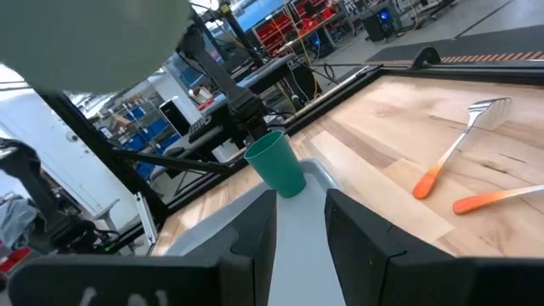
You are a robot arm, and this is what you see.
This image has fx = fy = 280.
Question: How much approach distance remains between the fingertips and the orange-handled spoon seen at 471,203?
A: 0.285 m
B: 0.143 m
C: 0.072 m
D: 0.566 m
Answer: B

Question: How much approach distance remains between the fingertips and the cup seen at 269,155?
A: 0.326 m
B: 0.591 m
Answer: A

Question: What two moves in the plane perpendicular to the gripper's axis would put the TCP in line with the orange-handled spoon seen at 471,203?
A: left by 0.186 m; up by 0.086 m
B: right by 0.186 m; down by 0.086 m
C: left by 0.186 m; down by 0.086 m
D: right by 0.186 m; up by 0.086 m
Answer: B

